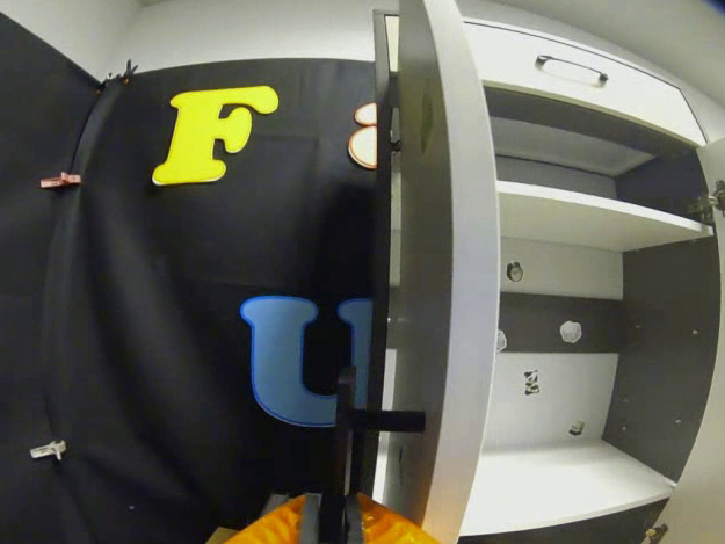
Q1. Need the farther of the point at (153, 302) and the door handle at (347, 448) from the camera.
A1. point at (153, 302)

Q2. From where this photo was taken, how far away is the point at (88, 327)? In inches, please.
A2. 24.3

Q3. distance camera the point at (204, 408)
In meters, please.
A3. 0.635

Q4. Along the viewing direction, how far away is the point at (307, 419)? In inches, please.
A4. 26.7

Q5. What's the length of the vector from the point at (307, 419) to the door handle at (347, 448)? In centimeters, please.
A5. 62.8

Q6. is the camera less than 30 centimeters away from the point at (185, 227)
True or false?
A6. false

